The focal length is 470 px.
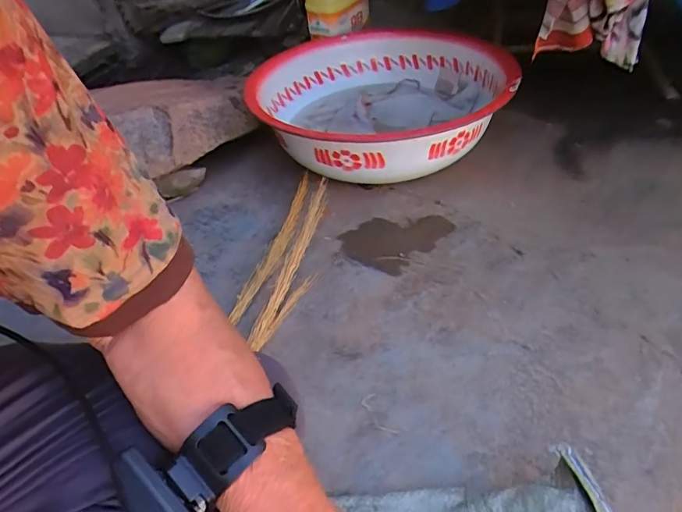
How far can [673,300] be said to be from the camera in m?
0.49

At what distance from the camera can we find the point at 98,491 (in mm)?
285

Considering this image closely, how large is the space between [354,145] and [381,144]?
0.04 metres

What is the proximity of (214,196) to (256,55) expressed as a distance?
44.9 cm

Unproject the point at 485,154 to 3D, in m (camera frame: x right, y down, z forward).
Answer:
(0.228, -0.160, 0.740)

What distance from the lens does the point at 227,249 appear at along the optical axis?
612 millimetres

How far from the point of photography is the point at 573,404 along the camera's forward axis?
0.42 m

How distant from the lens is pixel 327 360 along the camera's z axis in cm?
47.6

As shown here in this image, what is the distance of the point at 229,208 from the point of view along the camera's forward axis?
68.6 cm

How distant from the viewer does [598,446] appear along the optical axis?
39.2 centimetres

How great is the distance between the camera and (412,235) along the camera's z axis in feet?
2.00

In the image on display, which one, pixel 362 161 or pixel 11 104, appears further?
pixel 362 161

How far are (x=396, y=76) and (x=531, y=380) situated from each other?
2.035 ft

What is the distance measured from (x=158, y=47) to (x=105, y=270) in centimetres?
101.4

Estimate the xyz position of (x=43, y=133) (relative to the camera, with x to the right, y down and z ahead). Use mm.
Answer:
(-131, -54, 207)

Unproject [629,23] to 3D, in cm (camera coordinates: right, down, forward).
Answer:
(33.0, -26.7, 53.7)

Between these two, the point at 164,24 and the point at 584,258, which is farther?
the point at 164,24

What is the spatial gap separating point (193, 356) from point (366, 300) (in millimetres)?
275

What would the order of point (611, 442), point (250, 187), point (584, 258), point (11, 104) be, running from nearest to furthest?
point (11, 104)
point (611, 442)
point (584, 258)
point (250, 187)

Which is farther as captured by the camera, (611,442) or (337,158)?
(337,158)

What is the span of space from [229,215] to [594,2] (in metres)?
0.51

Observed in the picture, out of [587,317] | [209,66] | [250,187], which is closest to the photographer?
[587,317]

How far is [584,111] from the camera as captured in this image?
0.75 meters
